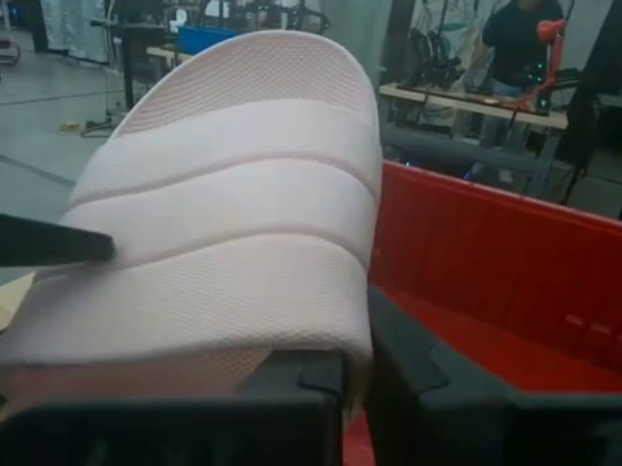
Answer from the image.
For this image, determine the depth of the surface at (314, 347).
~7 centimeters
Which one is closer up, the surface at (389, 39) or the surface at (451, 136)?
the surface at (451, 136)
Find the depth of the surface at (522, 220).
~54 centimeters
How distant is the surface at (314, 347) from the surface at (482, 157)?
~317 centimeters
